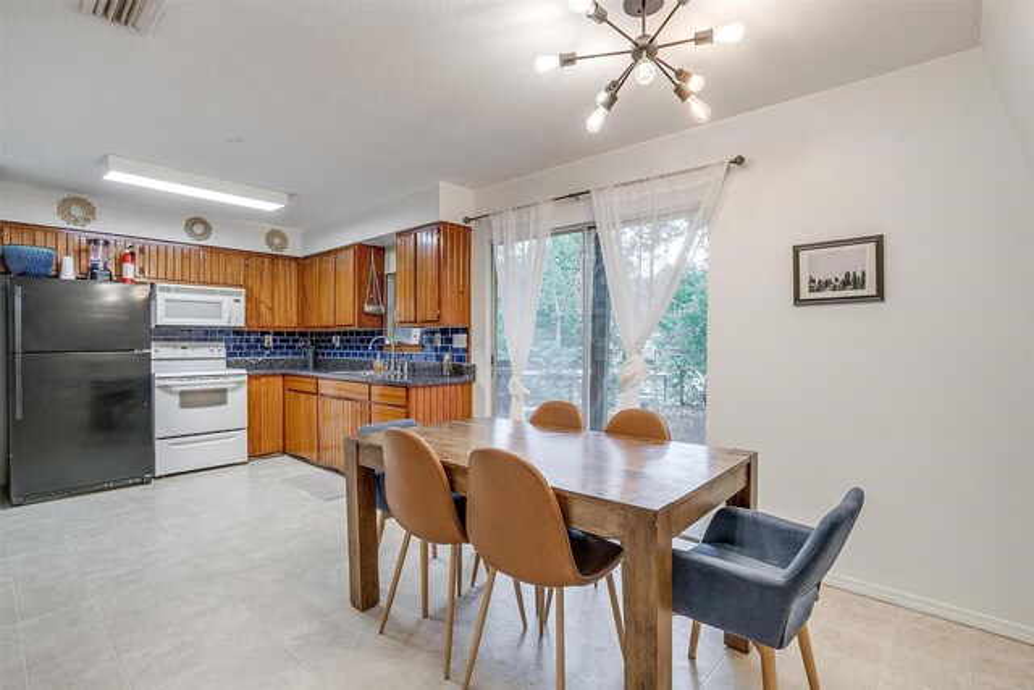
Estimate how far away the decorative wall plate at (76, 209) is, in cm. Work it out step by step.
Edge pixels: (56, 211), (96, 211)
Physical span ≈ 35.0 cm
Apparent span = 96 - 56 = 40 px
Focal length ≈ 500 px
Distance = focal length * physical span / apparent span = 500 * 35.0 / 40 = 437.5 cm
